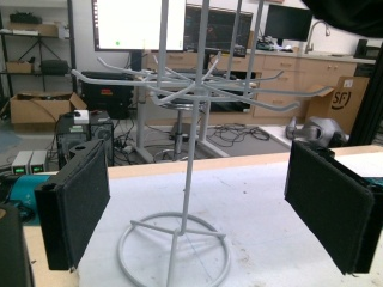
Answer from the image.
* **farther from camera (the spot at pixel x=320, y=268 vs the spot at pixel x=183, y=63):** spot at pixel x=183, y=63
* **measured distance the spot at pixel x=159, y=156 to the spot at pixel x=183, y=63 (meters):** 1.08
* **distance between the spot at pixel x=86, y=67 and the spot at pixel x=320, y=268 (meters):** 3.07
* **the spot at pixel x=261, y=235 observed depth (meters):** 0.37
